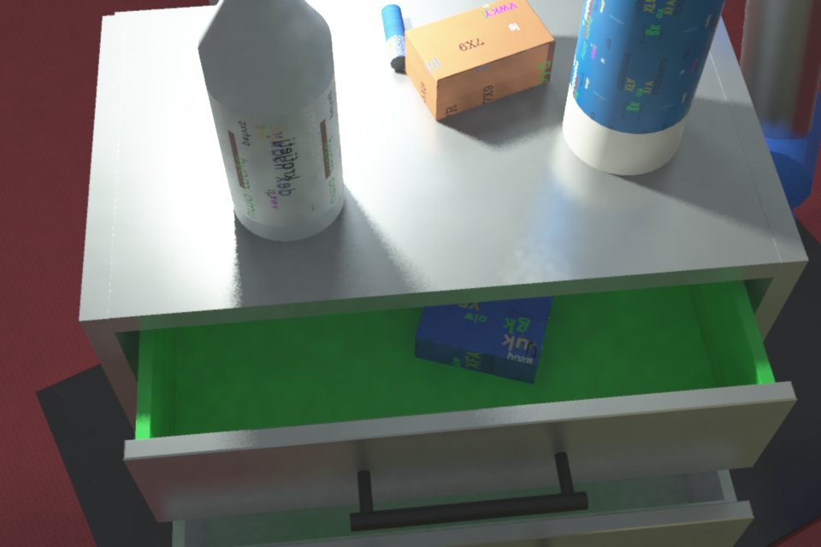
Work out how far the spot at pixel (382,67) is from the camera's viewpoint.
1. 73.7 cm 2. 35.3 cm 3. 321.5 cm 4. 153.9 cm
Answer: 1. 73.7 cm
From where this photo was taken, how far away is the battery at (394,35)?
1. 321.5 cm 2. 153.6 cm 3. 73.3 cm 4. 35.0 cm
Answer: 3. 73.3 cm
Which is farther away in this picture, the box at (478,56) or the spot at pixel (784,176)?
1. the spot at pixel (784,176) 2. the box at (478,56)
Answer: 1. the spot at pixel (784,176)
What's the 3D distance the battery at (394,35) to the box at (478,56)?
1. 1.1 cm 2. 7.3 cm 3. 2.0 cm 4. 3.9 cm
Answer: 2. 7.3 cm
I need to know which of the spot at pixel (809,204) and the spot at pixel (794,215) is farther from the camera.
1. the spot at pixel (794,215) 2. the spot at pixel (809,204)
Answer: 2. the spot at pixel (809,204)
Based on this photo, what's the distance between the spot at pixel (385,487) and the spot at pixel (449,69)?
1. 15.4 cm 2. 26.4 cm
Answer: 2. 26.4 cm
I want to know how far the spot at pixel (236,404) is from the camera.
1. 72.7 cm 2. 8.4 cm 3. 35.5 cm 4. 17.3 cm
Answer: 1. 72.7 cm
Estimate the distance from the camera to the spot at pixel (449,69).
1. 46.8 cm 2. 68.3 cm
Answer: 2. 68.3 cm
